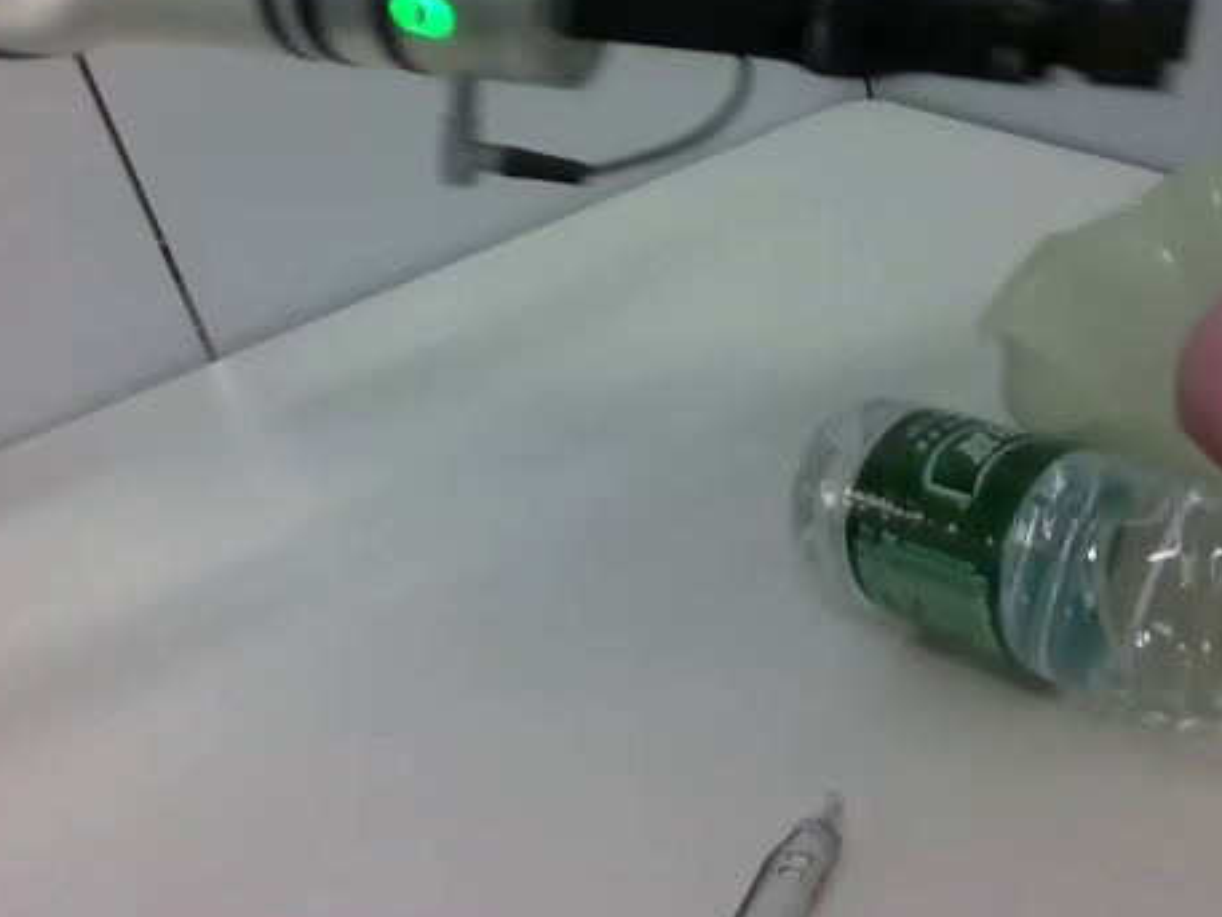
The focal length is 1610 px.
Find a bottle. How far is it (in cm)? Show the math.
Location: (1124, 584)
Edges: (1093, 704), (1175, 478)
Size in the image = √((1175 − 1093)² + (704 − 478)²) = 240 px
Physical size ≈ 6.0 cm
Depth = focal length × physical size / size in the image = 1610 × 6.0 / 240 = 40.2 cm
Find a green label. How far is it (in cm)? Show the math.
Location: (939, 485)
Edges: (921, 626), (979, 420)
Size in the image = √((979 − 921)² + (626 − 420)²) = 214 px
Physical size ≈ 5.7 cm
Depth = focal length × physical size / size in the image = 1610 × 5.7 / 214 = 42.9 cm
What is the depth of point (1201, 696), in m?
0.383
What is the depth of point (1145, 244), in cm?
55.0
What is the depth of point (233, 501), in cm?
68.4
